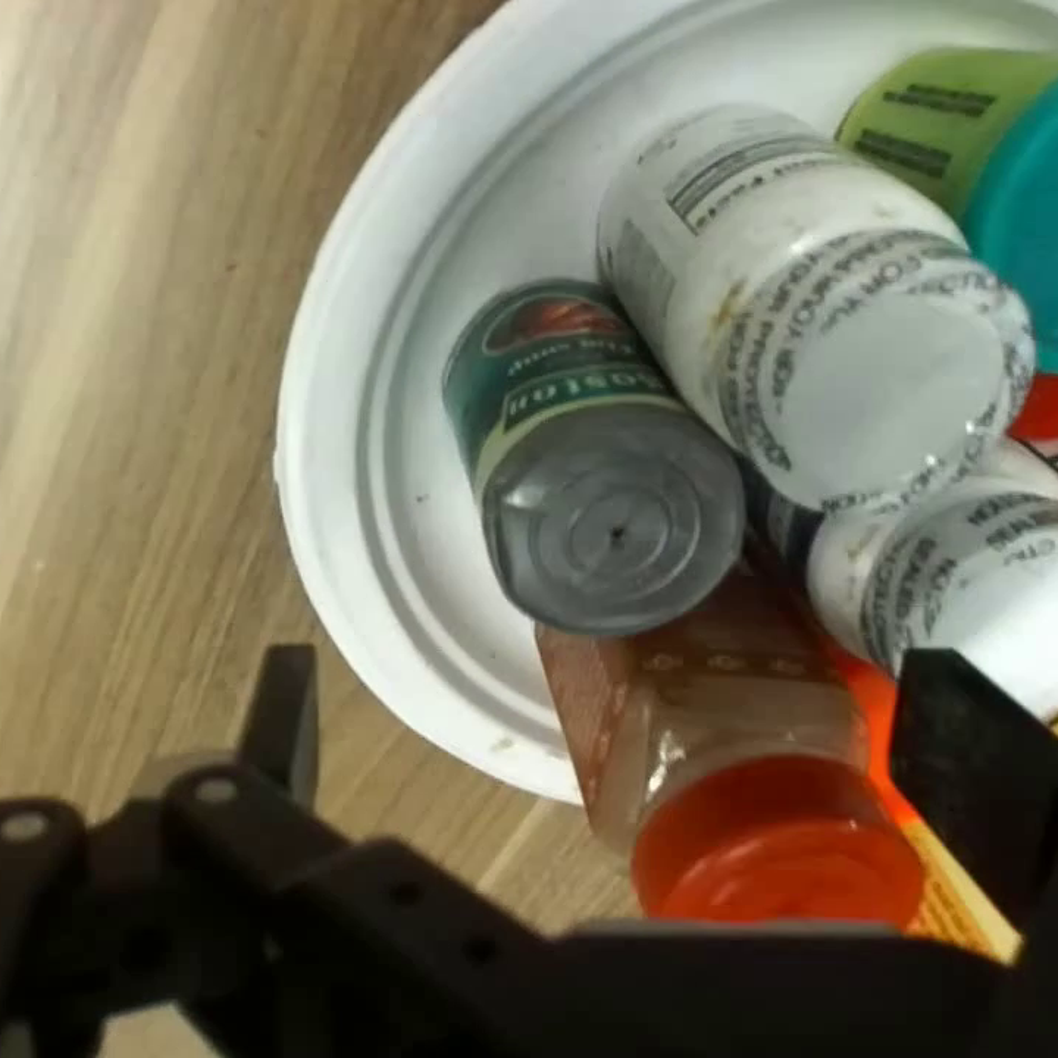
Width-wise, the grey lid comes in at 42 millimeters.
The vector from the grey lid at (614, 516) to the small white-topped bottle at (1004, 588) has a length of 60 millimeters.
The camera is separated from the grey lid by 173 millimeters.
